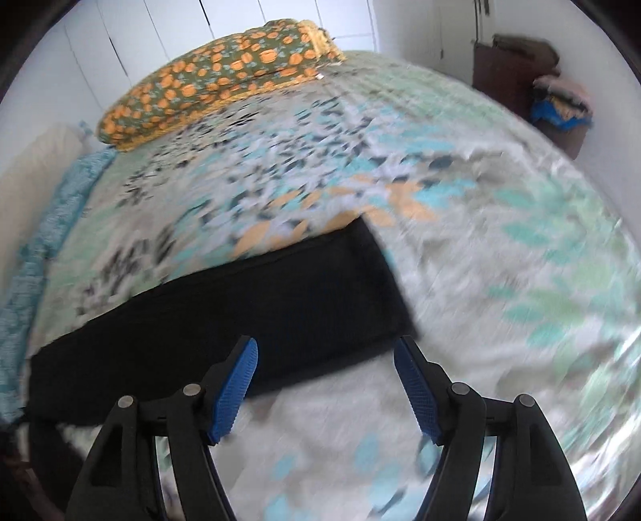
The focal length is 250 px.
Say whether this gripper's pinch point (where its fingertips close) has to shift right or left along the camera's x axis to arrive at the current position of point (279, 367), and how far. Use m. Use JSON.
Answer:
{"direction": "left", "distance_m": 0.038}

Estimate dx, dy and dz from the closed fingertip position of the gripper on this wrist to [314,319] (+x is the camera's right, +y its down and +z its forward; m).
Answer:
(-0.010, 0.000, 0.079)

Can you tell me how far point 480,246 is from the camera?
0.21 metres

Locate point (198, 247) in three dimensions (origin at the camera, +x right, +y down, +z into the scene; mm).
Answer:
(-162, -36, 288)

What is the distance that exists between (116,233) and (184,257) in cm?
28.8

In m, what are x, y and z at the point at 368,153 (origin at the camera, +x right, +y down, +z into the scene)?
(0.062, -0.171, 0.312)

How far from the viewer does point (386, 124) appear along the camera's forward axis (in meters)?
0.35

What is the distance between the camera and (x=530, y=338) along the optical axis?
0.15 metres

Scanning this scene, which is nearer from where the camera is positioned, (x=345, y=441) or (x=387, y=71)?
(x=345, y=441)

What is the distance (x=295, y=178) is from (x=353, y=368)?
250 millimetres

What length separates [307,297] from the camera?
22.0 cm

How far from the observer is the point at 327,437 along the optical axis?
154mm

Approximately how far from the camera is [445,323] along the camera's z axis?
0.18 m

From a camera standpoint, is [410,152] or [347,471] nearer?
[347,471]

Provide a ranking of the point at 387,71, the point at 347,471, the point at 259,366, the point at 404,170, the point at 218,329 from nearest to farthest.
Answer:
the point at 347,471 → the point at 259,366 → the point at 218,329 → the point at 404,170 → the point at 387,71

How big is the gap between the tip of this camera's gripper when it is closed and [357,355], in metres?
0.07

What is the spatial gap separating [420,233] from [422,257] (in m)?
0.03

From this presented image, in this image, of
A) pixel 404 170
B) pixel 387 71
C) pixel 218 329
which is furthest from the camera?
pixel 387 71

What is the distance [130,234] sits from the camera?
361mm

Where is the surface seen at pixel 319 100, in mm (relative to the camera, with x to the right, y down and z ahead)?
(-12, -402, 464)

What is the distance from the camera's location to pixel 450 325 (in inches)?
7.14

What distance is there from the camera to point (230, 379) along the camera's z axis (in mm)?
79

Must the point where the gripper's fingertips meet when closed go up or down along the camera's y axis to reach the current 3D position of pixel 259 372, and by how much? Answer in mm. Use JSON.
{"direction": "down", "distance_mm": 45}

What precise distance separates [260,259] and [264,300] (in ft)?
0.17

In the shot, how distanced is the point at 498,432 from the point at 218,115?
867 mm

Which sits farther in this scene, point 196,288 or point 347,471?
point 196,288

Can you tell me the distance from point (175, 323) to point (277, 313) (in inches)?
4.95
